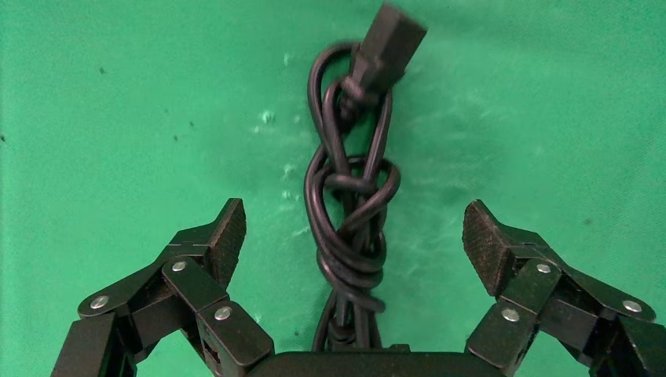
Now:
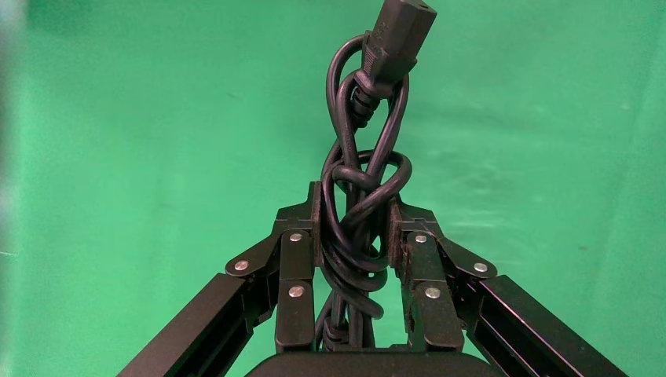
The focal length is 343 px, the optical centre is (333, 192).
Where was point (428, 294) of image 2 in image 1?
on the gripper
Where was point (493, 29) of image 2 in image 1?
out of view
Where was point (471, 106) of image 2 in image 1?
[456, 1]
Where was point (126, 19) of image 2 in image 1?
out of view
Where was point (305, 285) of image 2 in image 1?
on the gripper
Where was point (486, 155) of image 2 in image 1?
[471, 81]
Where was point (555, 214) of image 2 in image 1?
[557, 174]
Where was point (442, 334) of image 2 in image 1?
on the gripper
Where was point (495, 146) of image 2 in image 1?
[486, 68]
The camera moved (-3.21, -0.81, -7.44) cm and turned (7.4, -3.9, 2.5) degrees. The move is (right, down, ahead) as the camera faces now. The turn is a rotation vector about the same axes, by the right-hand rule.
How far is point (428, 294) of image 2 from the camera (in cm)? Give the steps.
In image 1: it moves with the camera, so can't triangulate
Estimated depth ≈ 9.5 cm
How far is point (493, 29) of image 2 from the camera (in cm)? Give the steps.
In image 1: out of view, so can't triangulate
Estimated depth ≈ 21.4 cm
